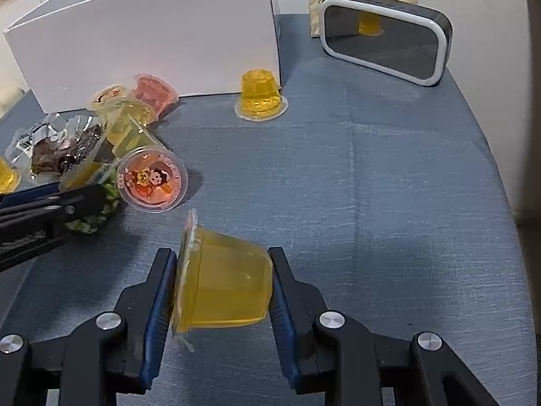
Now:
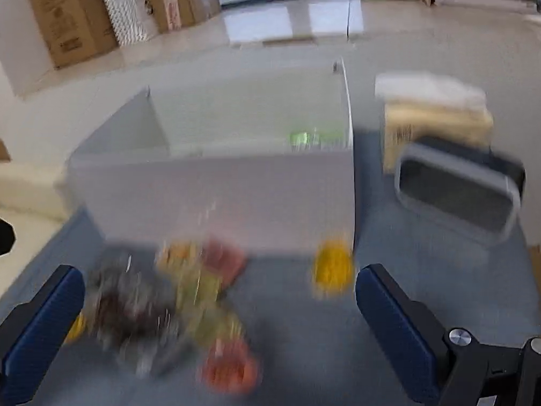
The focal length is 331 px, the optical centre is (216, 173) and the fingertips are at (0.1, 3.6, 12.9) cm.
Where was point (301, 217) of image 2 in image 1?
[225, 45]
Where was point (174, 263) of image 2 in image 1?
[104, 102]
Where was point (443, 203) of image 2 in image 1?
[371, 57]
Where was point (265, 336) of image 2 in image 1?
[193, 155]
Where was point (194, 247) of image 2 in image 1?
[124, 89]
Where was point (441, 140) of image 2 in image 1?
out of view
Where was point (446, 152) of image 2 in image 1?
[369, 4]
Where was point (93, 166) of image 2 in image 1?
[25, 24]
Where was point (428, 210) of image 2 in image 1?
[357, 61]
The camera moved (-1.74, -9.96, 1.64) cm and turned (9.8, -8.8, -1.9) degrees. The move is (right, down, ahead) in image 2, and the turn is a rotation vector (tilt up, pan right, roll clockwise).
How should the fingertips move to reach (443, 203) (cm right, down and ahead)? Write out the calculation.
Same point in image 1: (371, 57)
Lens distortion: too large to triangulate
Depth ≈ 26.6 cm
Right of the camera ≈ 22.0 cm
Down from the camera ≈ 2.9 cm
Offset = (right, down, depth) − fingertips = (22.0, 2.9, 26.6) − (0.1, 3.6, 12.9) = (21.9, -0.7, 13.7) cm
Between the fingers? no
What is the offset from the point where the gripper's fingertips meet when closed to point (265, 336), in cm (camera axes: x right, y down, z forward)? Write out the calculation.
Same point in image 1: (193, 155)
Lens distortion: too large to triangulate
Depth ≈ 23.8 cm
Right of the camera ≈ 3.9 cm
Down from the camera ≈ 13.0 cm
Offset = (right, down, depth) − fingertips = (3.9, 13.0, 23.8) − (0.1, 3.6, 12.9) = (3.8, 9.4, 10.9) cm
Between the fingers? no
